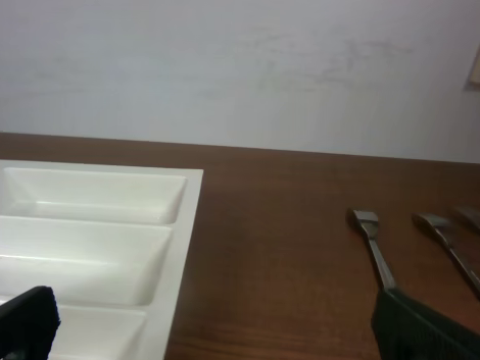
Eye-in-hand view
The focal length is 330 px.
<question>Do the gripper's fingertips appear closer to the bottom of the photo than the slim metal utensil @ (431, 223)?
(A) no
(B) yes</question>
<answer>(B) yes</answer>
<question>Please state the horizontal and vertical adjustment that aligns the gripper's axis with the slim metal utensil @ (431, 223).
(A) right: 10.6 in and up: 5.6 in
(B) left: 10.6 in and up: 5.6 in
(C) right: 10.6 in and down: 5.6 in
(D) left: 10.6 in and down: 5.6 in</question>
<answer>(C) right: 10.6 in and down: 5.6 in</answer>
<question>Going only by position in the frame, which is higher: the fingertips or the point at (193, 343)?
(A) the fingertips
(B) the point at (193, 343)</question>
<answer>(A) the fingertips</answer>
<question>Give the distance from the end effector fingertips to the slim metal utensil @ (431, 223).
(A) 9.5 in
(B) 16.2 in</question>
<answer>(B) 16.2 in</answer>
